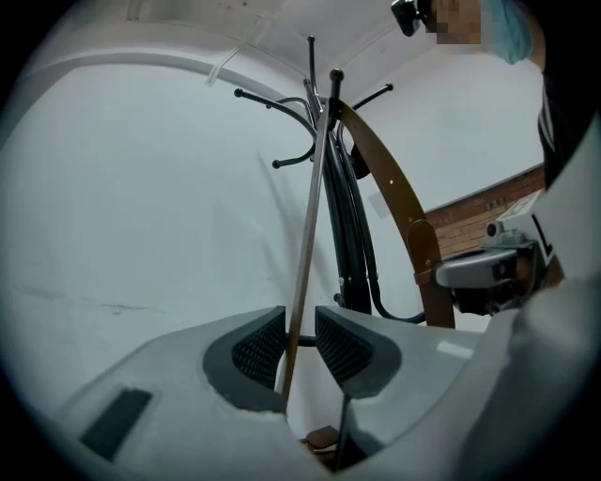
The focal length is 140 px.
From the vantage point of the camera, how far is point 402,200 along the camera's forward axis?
14.3 centimetres

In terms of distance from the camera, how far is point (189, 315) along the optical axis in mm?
249

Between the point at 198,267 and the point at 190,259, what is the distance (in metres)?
0.03

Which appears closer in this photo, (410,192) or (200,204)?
(410,192)

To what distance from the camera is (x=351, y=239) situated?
0.633 ft

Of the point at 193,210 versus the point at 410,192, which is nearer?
the point at 410,192

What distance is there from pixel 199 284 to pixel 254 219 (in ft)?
0.77

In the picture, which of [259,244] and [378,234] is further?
[378,234]

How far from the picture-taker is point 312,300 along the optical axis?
469mm

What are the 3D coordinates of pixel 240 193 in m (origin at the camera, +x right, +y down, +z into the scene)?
(-0.188, -0.145, 0.414)

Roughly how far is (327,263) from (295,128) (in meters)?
0.80

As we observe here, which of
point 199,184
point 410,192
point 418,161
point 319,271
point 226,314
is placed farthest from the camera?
point 418,161

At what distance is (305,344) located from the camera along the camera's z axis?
158 mm

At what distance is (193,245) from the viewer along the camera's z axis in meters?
0.30

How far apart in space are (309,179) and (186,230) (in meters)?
0.55

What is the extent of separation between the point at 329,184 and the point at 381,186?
0.276 feet

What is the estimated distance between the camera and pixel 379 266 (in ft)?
2.92

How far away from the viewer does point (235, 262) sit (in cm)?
35.2

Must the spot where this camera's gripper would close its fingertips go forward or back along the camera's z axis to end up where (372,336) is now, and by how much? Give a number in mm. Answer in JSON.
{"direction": "back", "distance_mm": 53}

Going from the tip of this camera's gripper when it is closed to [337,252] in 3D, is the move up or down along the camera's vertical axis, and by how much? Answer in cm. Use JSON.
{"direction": "up", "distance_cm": 3.5}

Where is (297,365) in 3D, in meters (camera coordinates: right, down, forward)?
(-0.012, 0.388, 0.348)

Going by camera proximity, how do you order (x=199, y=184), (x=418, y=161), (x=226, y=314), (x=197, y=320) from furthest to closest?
(x=418, y=161) > (x=199, y=184) > (x=226, y=314) > (x=197, y=320)

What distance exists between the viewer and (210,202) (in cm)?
34.9

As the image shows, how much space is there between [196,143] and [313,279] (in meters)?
0.62

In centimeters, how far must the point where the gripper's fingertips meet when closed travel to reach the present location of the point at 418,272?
12.7

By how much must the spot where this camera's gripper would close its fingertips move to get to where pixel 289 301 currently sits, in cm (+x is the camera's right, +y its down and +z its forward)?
(-4.3, 13.8, 30.6)

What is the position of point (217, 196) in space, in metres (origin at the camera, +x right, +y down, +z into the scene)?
(-0.240, -0.122, 0.364)
